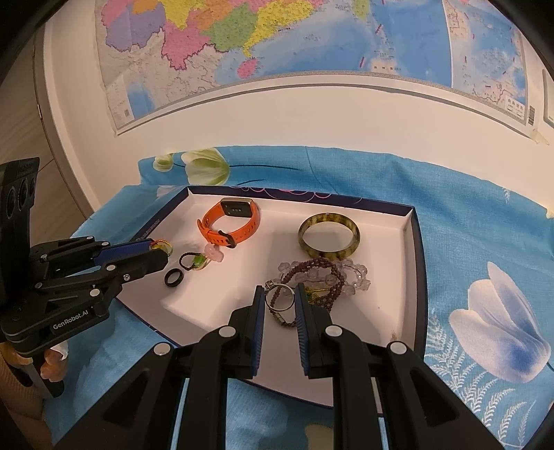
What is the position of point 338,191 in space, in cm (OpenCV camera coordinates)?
(8.5, -6.7, 28.3)

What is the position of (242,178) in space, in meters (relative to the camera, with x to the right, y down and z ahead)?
(-0.061, -0.105, 0.348)

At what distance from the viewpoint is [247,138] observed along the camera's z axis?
323 mm

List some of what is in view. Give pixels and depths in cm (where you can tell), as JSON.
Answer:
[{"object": "blue floral cloth", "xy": [467, 242]}, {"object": "orange watch", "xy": [231, 223], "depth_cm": 25.0}, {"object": "green-and-pink charm", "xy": [198, 260], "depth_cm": 20.3}, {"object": "silver ring", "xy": [278, 299]}, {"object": "purple bead bracelet", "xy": [317, 280]}, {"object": "brown bangle", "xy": [328, 236]}]

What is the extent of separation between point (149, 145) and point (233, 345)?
551 millimetres

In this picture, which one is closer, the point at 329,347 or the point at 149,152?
the point at 329,347

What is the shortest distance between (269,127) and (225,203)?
0.146 metres

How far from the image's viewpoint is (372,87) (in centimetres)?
19.4

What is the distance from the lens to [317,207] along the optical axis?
0.228 meters

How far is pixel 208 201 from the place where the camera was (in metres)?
0.286

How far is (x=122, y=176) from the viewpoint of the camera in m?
0.595

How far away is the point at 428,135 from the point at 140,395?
0.342m

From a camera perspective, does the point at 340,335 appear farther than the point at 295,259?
No

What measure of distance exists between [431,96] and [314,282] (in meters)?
0.261

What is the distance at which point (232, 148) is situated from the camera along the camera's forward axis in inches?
13.20

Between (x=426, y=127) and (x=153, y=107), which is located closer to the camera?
(x=426, y=127)

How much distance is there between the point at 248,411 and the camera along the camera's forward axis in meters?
0.107

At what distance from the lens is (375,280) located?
166 mm
